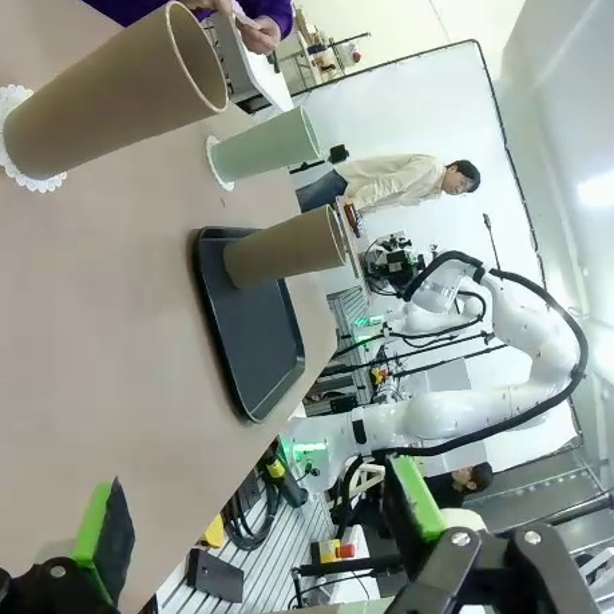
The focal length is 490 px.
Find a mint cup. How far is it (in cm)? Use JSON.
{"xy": [269, 145], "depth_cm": 70.1}
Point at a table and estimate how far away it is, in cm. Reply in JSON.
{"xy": [2, 345], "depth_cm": 27.6}
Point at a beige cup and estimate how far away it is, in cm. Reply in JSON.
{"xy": [109, 94], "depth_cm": 27.7}
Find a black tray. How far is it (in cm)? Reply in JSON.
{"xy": [257, 335], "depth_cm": 72.4}
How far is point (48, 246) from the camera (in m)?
0.341
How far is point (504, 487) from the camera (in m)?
3.549
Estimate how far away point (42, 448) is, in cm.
28.4
